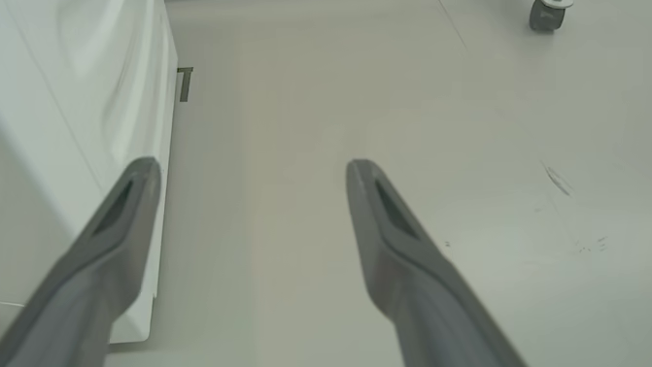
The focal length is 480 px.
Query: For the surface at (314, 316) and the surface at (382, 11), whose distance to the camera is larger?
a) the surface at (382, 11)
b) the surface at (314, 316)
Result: a)
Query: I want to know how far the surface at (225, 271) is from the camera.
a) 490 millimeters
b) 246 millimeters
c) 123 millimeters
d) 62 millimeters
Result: a)
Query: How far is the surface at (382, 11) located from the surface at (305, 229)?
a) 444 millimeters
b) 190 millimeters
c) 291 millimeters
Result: a)
